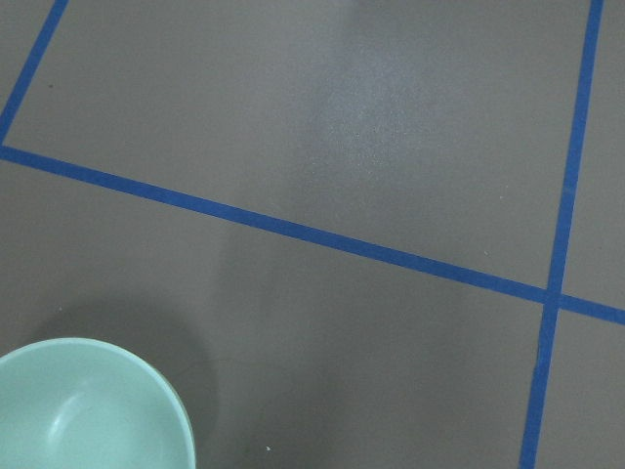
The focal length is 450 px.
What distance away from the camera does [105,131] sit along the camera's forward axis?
0.321 meters

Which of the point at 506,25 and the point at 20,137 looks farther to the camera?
the point at 506,25

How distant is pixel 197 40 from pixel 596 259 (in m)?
0.327

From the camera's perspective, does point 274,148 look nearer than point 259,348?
No

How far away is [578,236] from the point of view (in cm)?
31.4

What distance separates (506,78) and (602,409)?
0.239m

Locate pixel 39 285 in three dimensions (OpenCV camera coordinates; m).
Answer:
(-0.181, 0.035, 0.297)

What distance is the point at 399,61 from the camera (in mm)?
339

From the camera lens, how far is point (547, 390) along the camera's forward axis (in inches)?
11.52

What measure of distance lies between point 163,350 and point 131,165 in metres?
0.129

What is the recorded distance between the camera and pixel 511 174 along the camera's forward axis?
0.322 m

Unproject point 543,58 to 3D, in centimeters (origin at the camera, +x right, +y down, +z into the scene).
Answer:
(17.6, -13.3, 34.2)

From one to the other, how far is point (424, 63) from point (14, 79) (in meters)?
0.303

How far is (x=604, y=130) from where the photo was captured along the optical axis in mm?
331

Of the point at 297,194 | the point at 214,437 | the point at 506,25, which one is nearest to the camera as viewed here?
the point at 214,437

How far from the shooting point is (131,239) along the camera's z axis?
0.305 m

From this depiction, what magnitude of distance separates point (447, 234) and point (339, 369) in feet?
0.387

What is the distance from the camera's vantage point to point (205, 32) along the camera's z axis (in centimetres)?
33.9

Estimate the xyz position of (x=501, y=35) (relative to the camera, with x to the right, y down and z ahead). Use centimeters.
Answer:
(14.5, -15.1, 34.5)

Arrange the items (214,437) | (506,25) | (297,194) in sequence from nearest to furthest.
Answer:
(214,437)
(297,194)
(506,25)

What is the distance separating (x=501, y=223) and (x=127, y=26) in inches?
12.22

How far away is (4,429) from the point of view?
0.838 feet

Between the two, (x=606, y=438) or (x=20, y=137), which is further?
(x=20, y=137)
